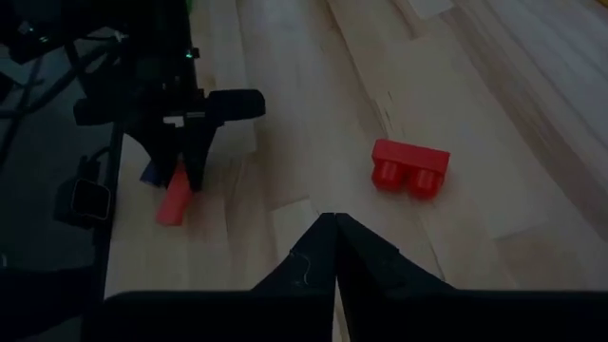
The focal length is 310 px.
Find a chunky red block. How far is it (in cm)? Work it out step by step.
Location: (410, 166)
Endpoints: (374, 162), (444, 177)
Span in pixels = √((444 - 374)² + (177 - 162)²) = 72 px
Real span ≈ 5.9 cm
Depth = focal length · real span / span in pixels = 310 · 5.9 / 72 = 25.4 cm
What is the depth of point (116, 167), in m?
0.414
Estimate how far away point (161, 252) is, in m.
0.334
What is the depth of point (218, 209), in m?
0.338
